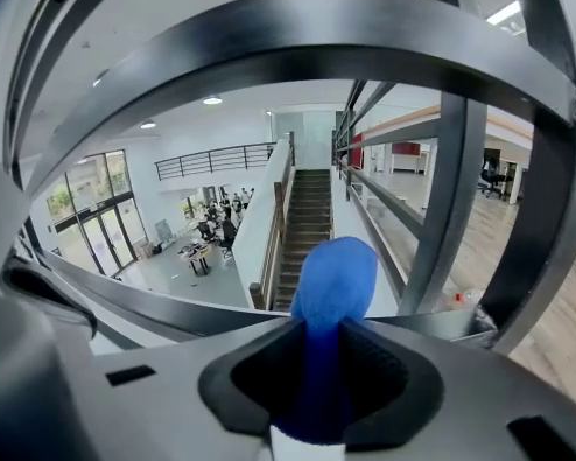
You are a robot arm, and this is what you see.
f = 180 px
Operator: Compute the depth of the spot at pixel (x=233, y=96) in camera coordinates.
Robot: In camera coordinates, the spot at pixel (x=233, y=96) has a depth of 17.3 feet.
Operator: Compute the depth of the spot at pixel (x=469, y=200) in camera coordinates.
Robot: In camera coordinates, the spot at pixel (x=469, y=200) has a depth of 0.5 feet.
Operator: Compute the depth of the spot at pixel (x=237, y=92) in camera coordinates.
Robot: In camera coordinates, the spot at pixel (x=237, y=92) has a depth of 17.0 feet.
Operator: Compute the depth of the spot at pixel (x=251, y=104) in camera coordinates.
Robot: In camera coordinates, the spot at pixel (x=251, y=104) has a depth of 17.6 feet.
